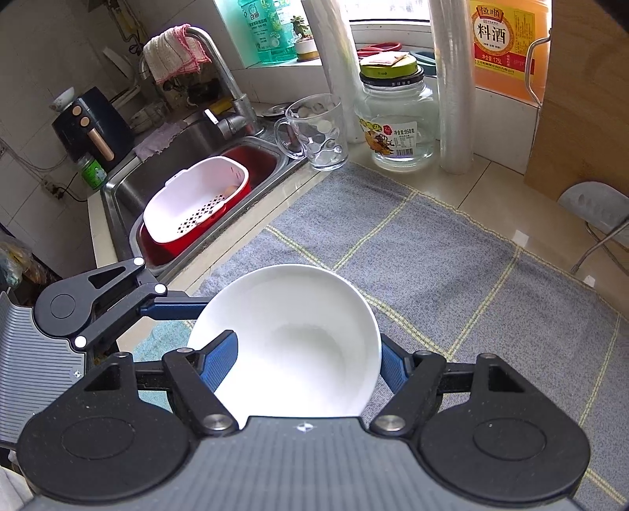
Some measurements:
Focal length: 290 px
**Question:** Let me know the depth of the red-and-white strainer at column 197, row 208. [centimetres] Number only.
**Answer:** 56.4

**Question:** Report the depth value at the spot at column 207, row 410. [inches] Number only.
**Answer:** 2.4

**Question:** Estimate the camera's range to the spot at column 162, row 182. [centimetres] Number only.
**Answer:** 81.8

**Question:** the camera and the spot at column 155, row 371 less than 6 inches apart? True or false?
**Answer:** true

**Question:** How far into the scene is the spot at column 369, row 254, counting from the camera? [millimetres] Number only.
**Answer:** 308

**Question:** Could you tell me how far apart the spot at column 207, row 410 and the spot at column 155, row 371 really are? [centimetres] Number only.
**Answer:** 3.4

